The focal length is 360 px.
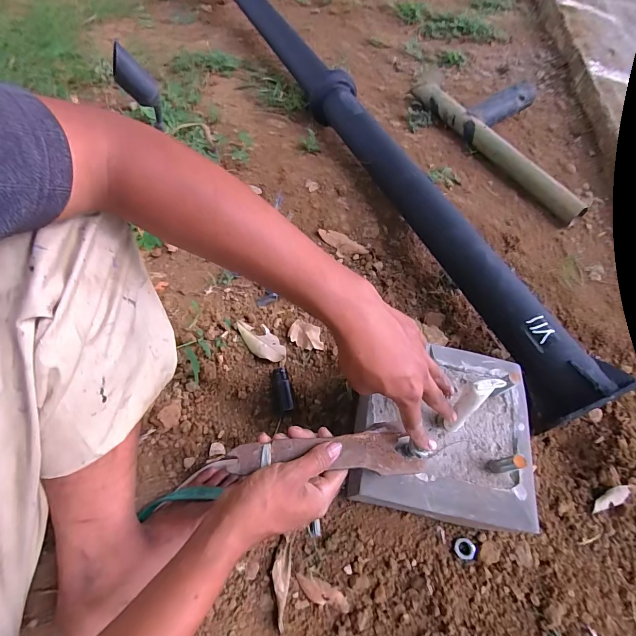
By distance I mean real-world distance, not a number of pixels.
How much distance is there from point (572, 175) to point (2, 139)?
3.813 feet

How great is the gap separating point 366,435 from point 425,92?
3.277ft

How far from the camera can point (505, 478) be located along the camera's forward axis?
1.402ft

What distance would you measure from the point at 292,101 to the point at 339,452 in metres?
0.969

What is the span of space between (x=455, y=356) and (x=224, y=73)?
3.620ft

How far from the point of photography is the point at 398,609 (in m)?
0.451

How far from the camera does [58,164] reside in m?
0.233

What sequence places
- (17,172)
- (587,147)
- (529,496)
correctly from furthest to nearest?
(587,147)
(529,496)
(17,172)

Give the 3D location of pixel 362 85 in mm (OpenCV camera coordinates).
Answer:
(138, -722, 1132)

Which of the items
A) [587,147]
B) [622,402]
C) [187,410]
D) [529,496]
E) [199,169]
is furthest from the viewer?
[587,147]

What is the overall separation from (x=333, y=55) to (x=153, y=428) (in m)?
1.311

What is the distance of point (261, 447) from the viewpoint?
0.378 m

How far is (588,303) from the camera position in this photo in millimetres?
730

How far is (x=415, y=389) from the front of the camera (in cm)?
33.3

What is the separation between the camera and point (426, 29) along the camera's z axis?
4.352 feet

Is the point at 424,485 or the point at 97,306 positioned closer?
the point at 97,306

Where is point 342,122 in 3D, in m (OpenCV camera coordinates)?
(0.059, -0.484, 0.901)

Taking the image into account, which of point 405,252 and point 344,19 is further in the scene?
point 344,19

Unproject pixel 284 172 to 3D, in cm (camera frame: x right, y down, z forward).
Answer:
(-8.0, -35.1, 87.7)

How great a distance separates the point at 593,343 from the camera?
67.7 cm

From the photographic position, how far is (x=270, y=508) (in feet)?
1.061

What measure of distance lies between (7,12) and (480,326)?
72.53 inches

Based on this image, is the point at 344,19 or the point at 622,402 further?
the point at 344,19
